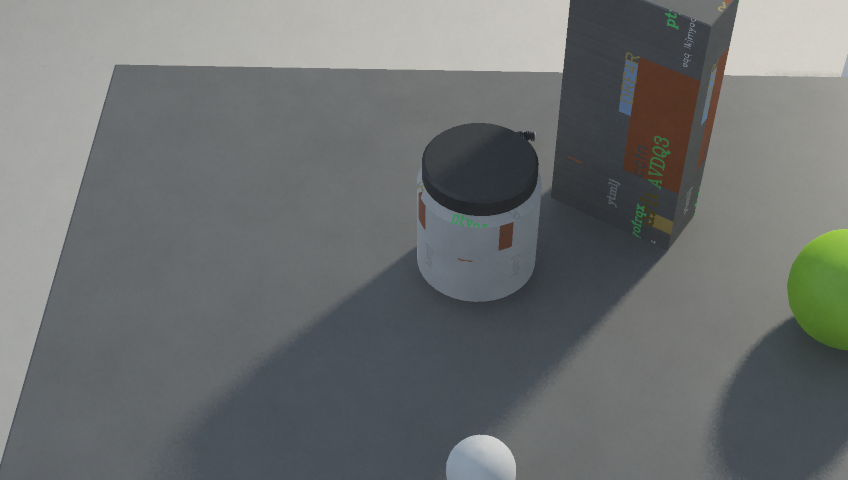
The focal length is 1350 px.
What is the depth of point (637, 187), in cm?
88.9
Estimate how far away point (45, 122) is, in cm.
197.2
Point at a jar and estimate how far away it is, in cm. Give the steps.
Position in the image: (478, 212)
Edges: (479, 123), (479, 301)
Apparent size = 301 - 123 = 178 px
Real size ~ 11.4 cm
Distance = focal length * real size / apparent size = 1350 * 11.4 / 178 = 86.5 cm
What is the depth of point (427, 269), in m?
0.87
